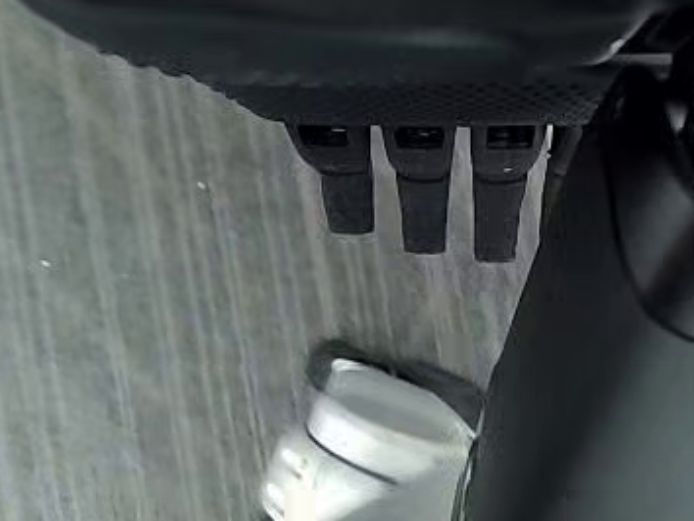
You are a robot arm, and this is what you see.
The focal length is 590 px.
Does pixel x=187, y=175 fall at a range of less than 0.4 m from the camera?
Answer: No.
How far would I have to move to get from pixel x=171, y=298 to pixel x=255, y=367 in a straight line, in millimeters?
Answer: 97 mm.
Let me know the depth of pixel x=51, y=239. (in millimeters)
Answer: 583 mm.
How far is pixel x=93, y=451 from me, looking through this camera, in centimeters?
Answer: 58.7 cm.
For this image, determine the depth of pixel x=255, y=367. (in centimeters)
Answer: 57.6 cm.
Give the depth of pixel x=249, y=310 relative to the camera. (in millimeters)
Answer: 574 mm.
